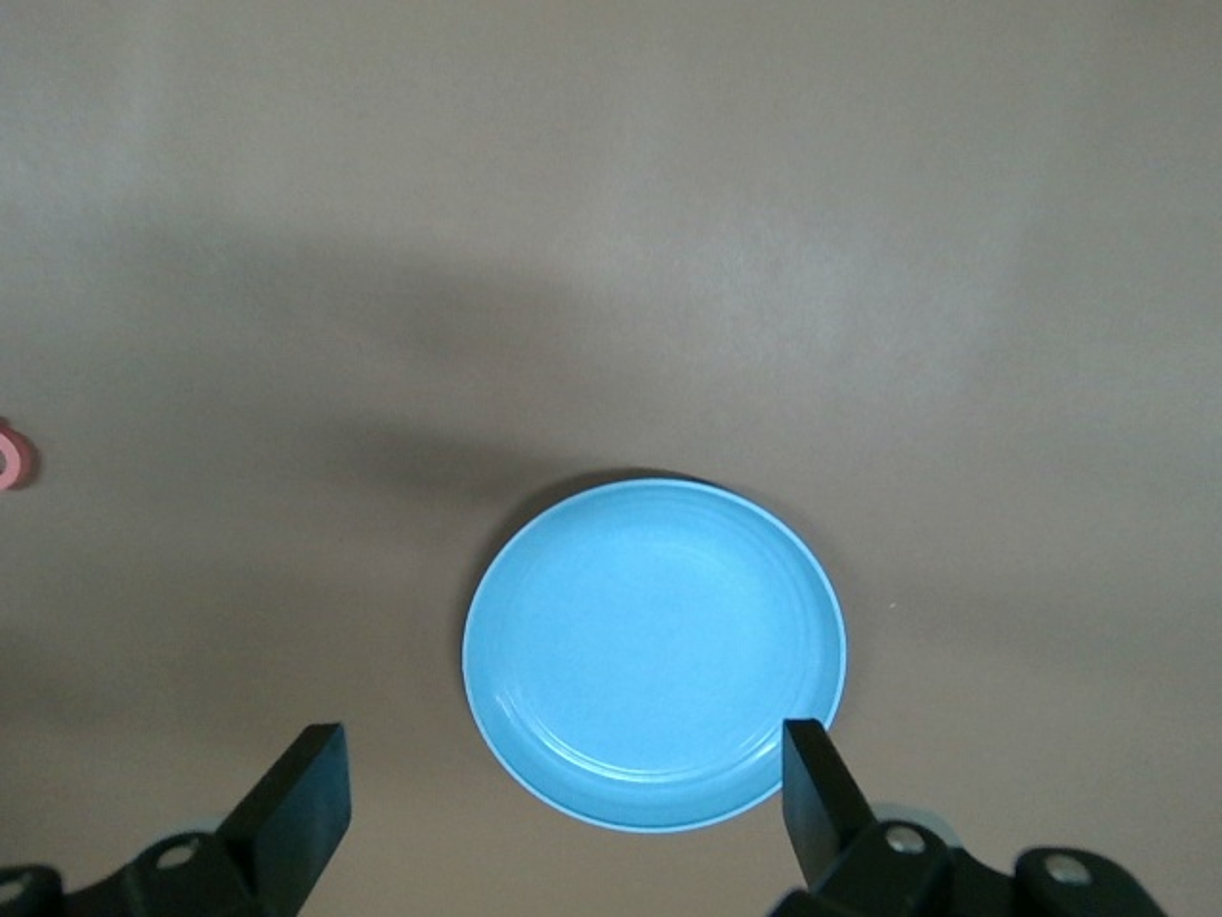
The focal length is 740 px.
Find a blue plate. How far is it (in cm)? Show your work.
Pixel: (655, 621)
Opposite edges: (537, 794), (767, 513)
Span in the image = √((767 − 537)² + (794 − 513)²) = 363 px
Real span ≈ 19.6 cm
Depth = focal length × real span ÷ span in the image = 740 × 19.6 ÷ 363 = 40.0 cm
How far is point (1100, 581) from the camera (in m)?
0.398
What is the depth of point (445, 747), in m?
0.416
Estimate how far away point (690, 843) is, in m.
0.429
